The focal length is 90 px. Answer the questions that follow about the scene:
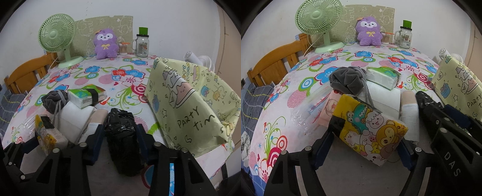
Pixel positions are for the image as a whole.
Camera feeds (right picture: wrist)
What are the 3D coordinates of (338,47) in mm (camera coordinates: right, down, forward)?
(-124, -301, 398)

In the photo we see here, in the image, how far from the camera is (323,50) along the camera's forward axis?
1.234 ft

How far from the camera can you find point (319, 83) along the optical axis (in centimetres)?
20.0

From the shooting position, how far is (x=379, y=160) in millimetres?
79

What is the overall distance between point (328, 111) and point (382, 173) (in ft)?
0.350

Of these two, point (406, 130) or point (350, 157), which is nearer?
point (406, 130)

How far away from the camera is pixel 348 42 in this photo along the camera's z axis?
48.8 centimetres

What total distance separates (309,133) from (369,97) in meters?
0.104

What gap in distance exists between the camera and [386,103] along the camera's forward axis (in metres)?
0.129

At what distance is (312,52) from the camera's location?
1.336 ft

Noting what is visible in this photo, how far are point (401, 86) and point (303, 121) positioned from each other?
0.198 m

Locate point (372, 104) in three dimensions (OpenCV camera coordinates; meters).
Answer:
(0.012, -0.001, 0.119)

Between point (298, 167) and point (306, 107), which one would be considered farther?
point (306, 107)

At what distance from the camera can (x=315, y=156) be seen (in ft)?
0.202

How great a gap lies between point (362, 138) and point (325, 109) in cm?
7.0

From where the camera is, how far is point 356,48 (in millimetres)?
389

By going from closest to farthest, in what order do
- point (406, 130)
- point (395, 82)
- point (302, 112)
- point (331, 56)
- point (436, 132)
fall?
point (406, 130)
point (436, 132)
point (302, 112)
point (395, 82)
point (331, 56)
